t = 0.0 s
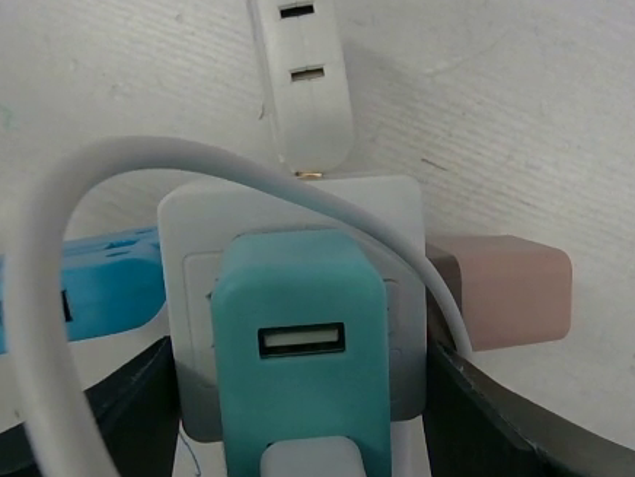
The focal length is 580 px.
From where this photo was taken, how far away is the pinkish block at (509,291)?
approx. 14.9 centimetres
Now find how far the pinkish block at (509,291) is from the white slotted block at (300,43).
approx. 8.1 centimetres
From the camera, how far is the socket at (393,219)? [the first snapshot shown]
approx. 12.6 centimetres
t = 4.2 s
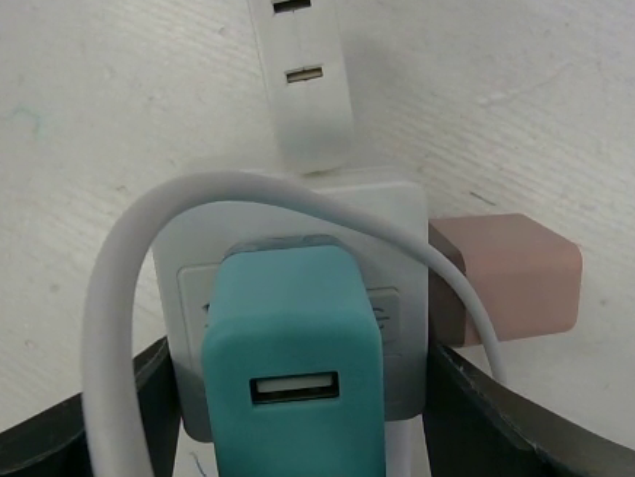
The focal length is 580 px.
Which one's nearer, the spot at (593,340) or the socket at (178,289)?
the socket at (178,289)
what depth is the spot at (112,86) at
approx. 21.0 centimetres
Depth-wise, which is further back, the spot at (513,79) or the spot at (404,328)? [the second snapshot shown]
the spot at (513,79)
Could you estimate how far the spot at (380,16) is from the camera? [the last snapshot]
approx. 19.6 centimetres
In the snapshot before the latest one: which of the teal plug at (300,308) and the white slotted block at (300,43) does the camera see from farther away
the white slotted block
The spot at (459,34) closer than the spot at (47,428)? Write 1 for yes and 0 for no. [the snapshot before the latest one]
0
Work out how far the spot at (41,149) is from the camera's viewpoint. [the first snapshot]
approx. 22.3 centimetres
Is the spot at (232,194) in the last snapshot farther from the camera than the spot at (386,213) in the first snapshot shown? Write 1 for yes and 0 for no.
0
